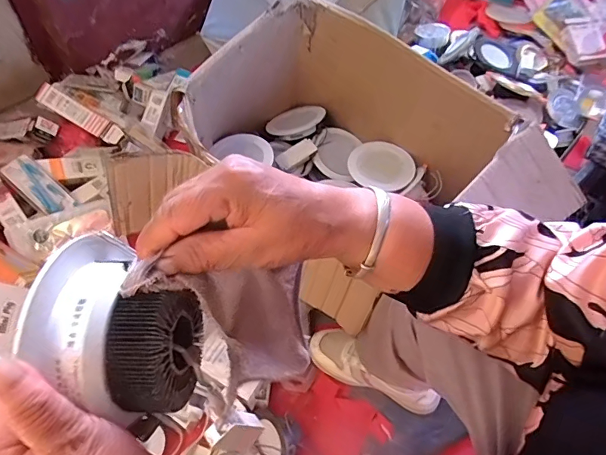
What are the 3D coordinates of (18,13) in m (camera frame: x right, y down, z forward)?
(-0.714, -0.538, 1.090)

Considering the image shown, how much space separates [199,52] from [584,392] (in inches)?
57.55

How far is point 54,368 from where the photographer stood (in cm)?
22.0

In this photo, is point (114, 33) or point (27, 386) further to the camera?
point (114, 33)

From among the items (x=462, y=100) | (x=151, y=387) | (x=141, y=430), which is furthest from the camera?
(x=462, y=100)

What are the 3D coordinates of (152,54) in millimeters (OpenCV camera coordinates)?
(-461, -532, 1334)

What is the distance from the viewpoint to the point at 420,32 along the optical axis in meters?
0.974

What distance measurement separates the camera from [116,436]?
22.2 centimetres

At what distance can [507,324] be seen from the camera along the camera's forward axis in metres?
0.307

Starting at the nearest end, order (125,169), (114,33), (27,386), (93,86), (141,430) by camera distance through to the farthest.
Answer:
(27,386), (141,430), (125,169), (93,86), (114,33)

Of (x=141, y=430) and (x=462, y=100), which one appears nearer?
(x=141, y=430)

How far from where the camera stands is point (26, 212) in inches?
36.03

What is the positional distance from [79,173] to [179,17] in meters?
0.669

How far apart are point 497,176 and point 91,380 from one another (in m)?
0.578

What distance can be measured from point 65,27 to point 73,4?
59 millimetres

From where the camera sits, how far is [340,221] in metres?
0.257

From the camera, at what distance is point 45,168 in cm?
96.2

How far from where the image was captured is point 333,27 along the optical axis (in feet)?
2.751

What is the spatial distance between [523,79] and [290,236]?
78.6 centimetres

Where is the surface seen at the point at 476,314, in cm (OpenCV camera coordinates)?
(12.2, 6.1, 30.7)

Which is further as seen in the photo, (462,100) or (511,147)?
(462,100)

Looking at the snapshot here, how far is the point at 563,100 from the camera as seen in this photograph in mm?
850

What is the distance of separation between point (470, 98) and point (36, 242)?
2.838 ft
